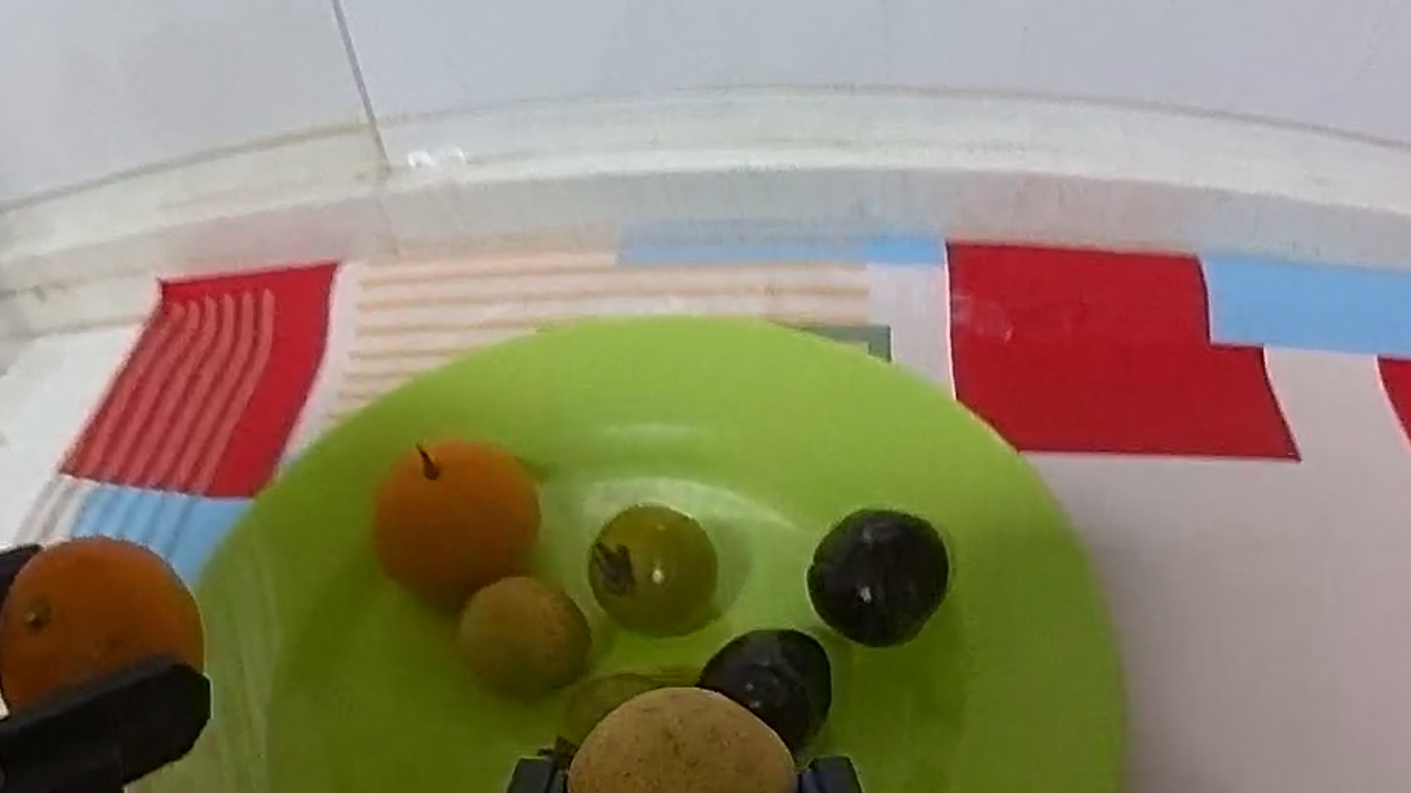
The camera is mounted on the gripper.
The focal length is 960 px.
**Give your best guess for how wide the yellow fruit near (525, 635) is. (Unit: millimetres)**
28 mm

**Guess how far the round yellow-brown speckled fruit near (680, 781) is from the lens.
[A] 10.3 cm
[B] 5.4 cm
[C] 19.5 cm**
A

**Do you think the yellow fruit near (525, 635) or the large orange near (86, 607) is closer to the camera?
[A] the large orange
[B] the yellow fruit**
A

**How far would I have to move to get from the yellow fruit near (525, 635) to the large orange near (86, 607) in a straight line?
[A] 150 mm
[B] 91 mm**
B

